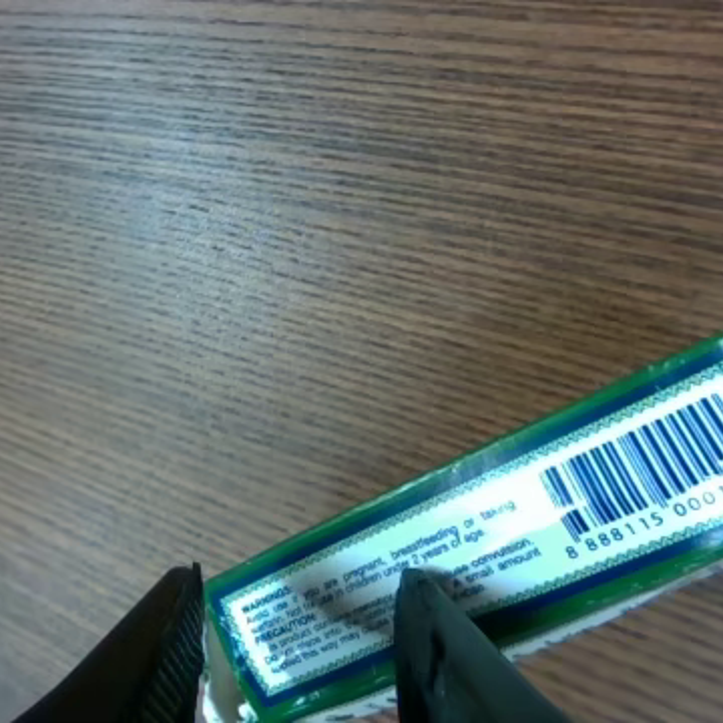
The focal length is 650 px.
Question: In this wrist-cam shot, is the green pack at pixel x=721, y=452 on the left or the right side of the fingers?
[A] right [B] left
Answer: A

Question: The green pack at pixel x=721, y=452 — depth?
[A] 48 mm [B] 76 mm [C] 195 mm [D] 122 mm
Answer: B

Question: In the wrist cam view, is the green pack at pixel x=721, y=452 up or down from where the gripper points, and by how much?
[A] up: 29 mm [B] down: 29 mm
Answer: A

